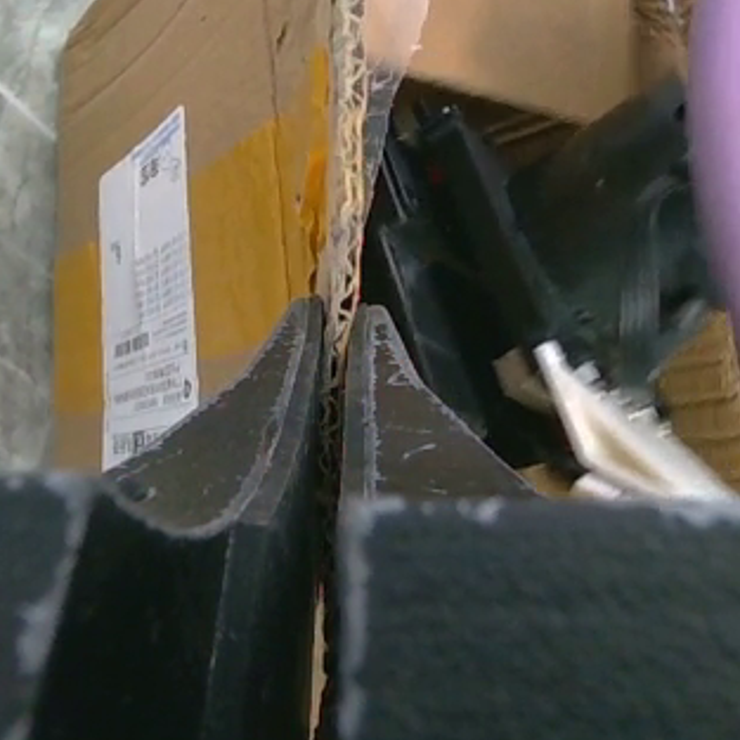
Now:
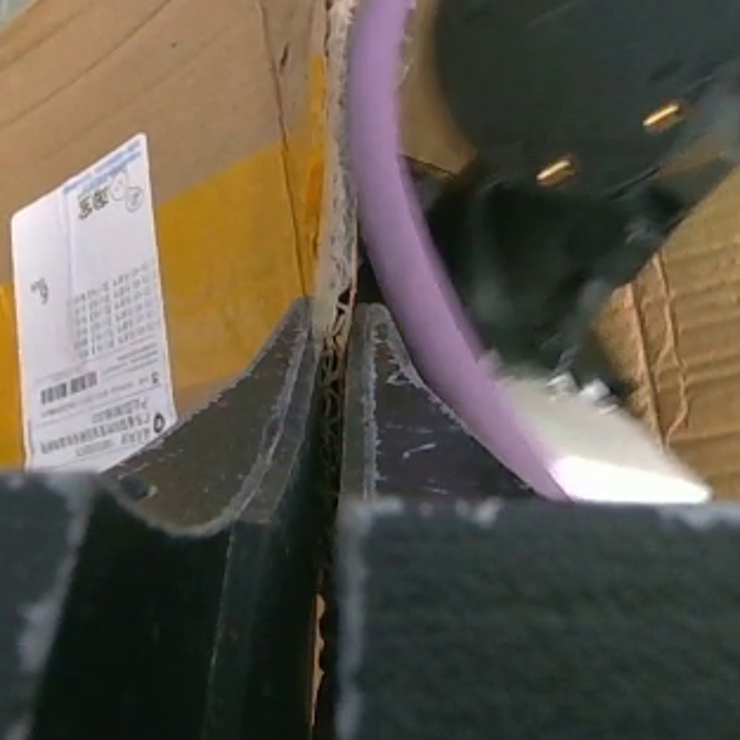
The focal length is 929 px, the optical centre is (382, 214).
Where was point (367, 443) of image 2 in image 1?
on the gripper
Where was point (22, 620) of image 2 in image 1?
on the gripper
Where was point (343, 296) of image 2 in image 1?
moved
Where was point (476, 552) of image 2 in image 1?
on the gripper
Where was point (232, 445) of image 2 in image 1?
on the gripper
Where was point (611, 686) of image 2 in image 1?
on the gripper
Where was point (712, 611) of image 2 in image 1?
on the gripper
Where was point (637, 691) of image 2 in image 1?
on the gripper
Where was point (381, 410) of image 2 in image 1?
on the gripper
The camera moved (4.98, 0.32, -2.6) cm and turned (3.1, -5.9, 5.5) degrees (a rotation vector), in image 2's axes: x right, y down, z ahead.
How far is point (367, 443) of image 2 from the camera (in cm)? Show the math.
Same point in image 1: it moves with the camera, so can't triangulate
Depth by eye ≈ 8.8 cm
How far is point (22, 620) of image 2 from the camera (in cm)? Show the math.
Same point in image 1: it moves with the camera, so can't triangulate
Depth by eye ≈ 3.1 cm
